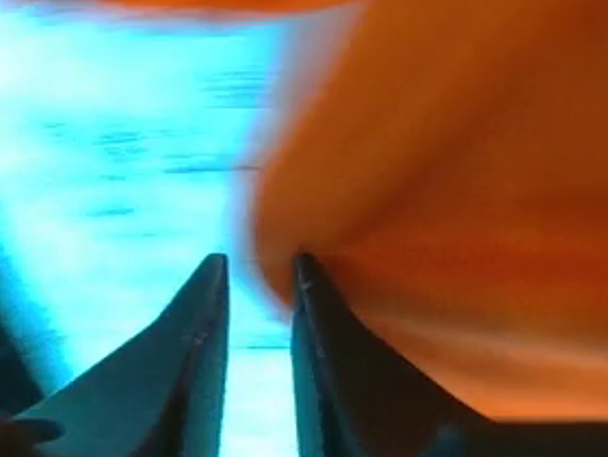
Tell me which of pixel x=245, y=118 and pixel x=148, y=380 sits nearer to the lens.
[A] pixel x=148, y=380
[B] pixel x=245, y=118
[A]
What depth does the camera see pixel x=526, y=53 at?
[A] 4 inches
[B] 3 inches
[A]
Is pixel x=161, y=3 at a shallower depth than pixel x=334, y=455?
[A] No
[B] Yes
[A]
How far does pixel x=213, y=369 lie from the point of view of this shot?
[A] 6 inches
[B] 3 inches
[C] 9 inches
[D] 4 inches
[D]
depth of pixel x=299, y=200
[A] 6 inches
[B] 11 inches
[A]
